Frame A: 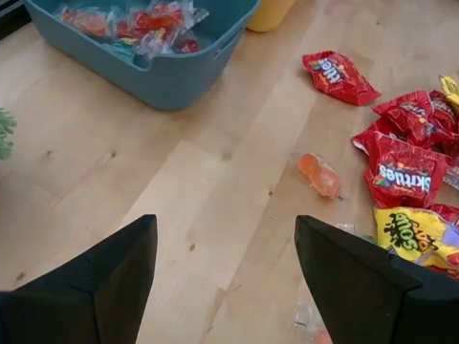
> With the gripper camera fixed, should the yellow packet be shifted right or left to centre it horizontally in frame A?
Left.
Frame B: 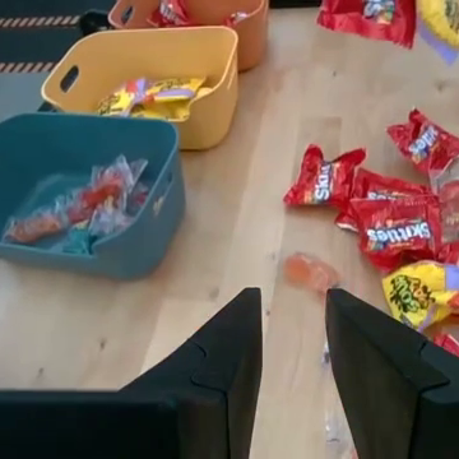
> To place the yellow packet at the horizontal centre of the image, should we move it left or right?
Left.
